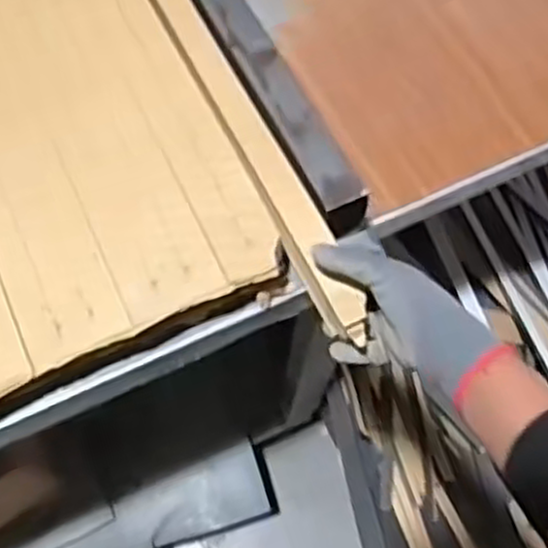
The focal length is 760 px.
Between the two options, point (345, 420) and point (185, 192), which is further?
point (345, 420)

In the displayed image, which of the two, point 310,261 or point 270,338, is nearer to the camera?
point 310,261

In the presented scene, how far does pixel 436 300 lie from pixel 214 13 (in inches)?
13.88

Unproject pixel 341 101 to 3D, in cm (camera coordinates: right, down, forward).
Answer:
(6.8, -18.0, 78.2)

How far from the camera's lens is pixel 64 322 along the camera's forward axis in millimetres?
614

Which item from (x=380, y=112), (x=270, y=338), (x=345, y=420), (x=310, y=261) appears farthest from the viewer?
(x=270, y=338)

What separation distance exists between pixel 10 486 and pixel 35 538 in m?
0.096

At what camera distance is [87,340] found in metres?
0.612

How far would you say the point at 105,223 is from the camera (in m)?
0.643

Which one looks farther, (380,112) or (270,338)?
(270,338)

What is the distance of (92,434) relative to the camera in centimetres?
124.8

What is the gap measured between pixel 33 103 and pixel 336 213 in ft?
0.990

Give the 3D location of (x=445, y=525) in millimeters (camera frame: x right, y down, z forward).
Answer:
(251, 372, 1235)

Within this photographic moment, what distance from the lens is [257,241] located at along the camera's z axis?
644mm

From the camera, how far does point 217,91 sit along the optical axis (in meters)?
0.690

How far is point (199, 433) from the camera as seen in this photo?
1.302 metres

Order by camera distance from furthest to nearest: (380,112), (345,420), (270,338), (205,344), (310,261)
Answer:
(270,338)
(345,420)
(380,112)
(205,344)
(310,261)

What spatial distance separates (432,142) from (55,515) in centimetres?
87.6

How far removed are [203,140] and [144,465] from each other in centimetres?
76.0

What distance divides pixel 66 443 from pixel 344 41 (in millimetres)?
790

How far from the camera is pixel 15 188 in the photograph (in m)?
0.653

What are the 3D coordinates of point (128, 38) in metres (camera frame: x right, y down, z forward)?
(-0.144, -0.233, 0.720)

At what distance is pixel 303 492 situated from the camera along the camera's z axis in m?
1.463
